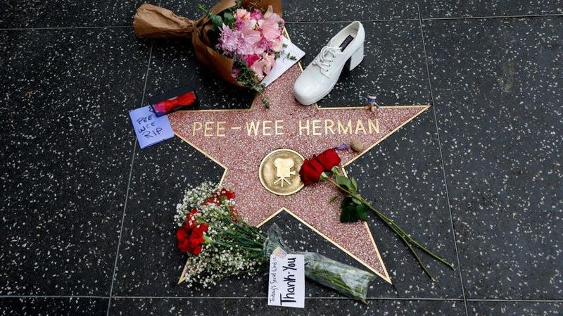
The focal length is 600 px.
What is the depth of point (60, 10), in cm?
205.4
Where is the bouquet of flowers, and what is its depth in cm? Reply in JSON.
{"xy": [245, 245], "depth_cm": 157.6}
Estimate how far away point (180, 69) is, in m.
1.891
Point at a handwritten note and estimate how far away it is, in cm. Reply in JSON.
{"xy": [286, 279], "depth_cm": 157.2}
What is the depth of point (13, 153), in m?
1.818
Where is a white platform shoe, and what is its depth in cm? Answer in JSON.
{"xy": [331, 64], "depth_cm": 173.5}
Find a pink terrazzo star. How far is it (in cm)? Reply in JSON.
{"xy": [300, 139], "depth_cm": 175.6}
